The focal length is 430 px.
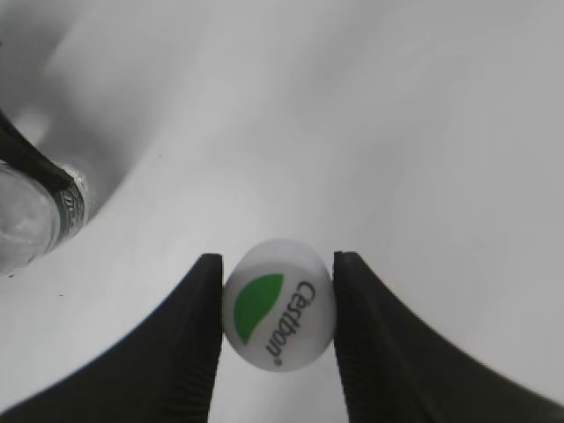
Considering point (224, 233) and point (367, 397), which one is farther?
point (224, 233)

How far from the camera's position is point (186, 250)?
0.32 metres

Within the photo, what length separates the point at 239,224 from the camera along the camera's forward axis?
12.73 inches

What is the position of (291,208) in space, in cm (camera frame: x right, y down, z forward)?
(0.5, 1.0, 32.5)

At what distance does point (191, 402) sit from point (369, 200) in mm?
264

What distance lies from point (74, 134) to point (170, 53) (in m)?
0.09

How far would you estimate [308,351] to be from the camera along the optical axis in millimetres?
108

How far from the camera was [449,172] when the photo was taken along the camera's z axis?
1.083 feet

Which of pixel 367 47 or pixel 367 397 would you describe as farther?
pixel 367 47

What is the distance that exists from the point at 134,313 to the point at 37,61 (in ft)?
0.63

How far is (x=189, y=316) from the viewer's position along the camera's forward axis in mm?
85

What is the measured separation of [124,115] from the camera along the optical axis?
12.16 inches

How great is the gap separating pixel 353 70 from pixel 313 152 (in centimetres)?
6.7

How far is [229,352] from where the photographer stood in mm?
334

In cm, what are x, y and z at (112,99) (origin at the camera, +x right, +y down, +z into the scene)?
(-12.1, -6.8, 30.7)

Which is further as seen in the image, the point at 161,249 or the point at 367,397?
the point at 161,249

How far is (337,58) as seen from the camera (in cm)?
31.6

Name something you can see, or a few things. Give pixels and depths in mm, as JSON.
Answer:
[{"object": "white cap", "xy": [278, 316], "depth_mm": 106}]
